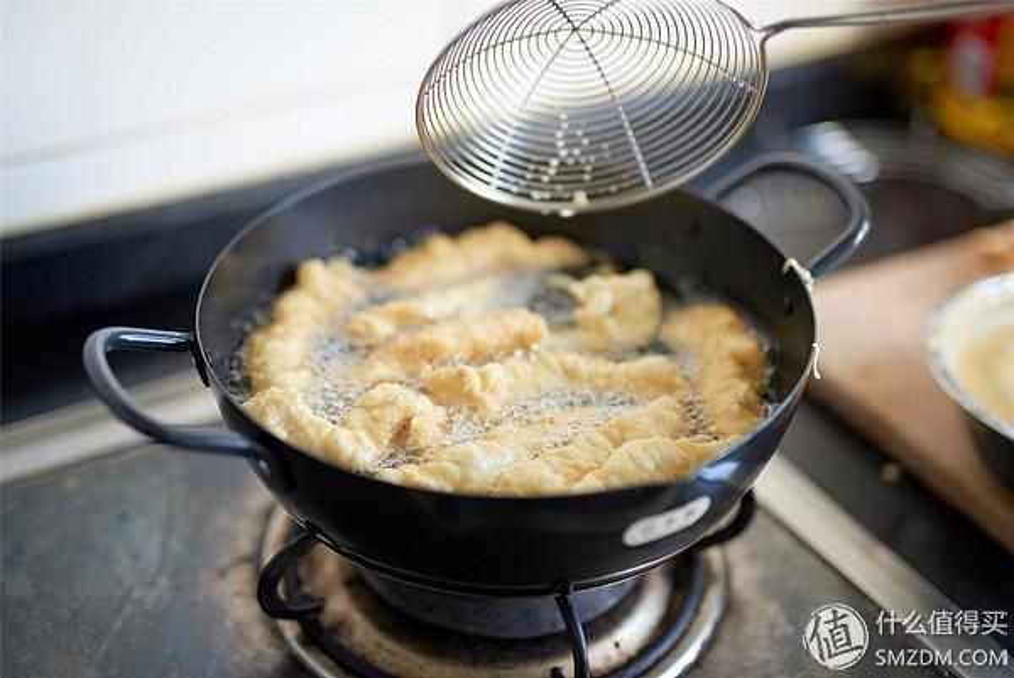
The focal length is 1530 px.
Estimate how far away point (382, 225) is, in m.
0.75
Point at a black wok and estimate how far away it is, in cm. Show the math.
Location: (490, 521)
Endpoints: (105, 399), (808, 366)
Apparent size = sqrt((808 - 105)^2 + (399 - 366)^2) = 704 px
True size ≈ 26.1 cm
Depth = focal length * true size / apparent size = 1530 * 26.1 / 704 = 56.7 cm
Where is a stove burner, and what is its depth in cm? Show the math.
Location: (494, 609)
Endpoints: (365, 582), (612, 606)
Apparent size = sqrt((612 - 365)^2 + (606 - 582)^2) = 248 px
True size ≈ 10.3 cm
Depth = focal length * true size / apparent size = 1530 * 10.3 / 248 = 63.5 cm
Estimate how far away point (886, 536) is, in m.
0.69
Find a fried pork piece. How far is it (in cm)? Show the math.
Location: (550, 379)
Endpoints: (425, 386), (681, 372)
Apparent size = sqrt((681 - 425)^2 + (386 - 372)^2) = 256 px
True size ≈ 11.1 cm
Depth = focal length * true size / apparent size = 1530 * 11.1 / 256 = 66.3 cm
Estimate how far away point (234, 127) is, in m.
0.80
